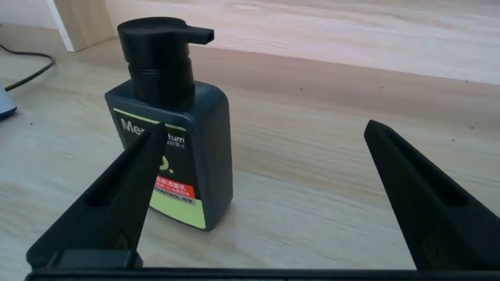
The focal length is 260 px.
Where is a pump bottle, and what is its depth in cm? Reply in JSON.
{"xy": [176, 148], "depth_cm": 14.7}
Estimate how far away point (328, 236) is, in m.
0.18
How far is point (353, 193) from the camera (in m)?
0.21
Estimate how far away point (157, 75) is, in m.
0.13
